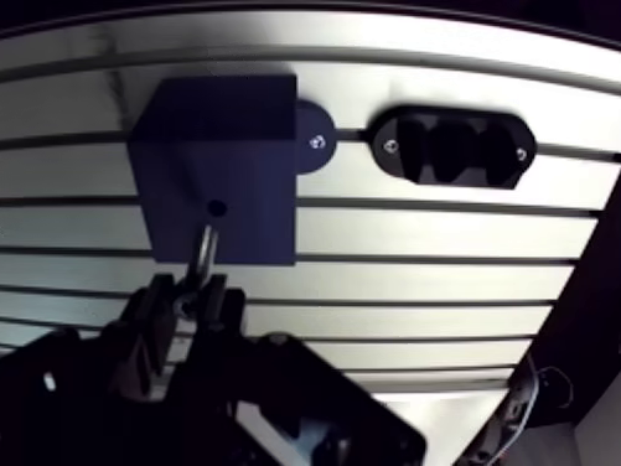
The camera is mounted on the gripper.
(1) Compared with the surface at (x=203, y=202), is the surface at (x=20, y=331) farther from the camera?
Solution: Yes.
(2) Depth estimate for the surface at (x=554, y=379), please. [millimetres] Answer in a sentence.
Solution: The z-distance from the camera to the surface at (x=554, y=379) is 2236 millimetres.
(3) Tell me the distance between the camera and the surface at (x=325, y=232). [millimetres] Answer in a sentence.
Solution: The surface at (x=325, y=232) is at a depth of 322 millimetres.
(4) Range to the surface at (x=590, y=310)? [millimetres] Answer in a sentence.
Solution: The z-distance from the camera to the surface at (x=590, y=310) is 1874 millimetres.
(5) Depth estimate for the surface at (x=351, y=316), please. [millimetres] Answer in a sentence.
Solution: Measured from the camera, the surface at (x=351, y=316) is 384 millimetres away.
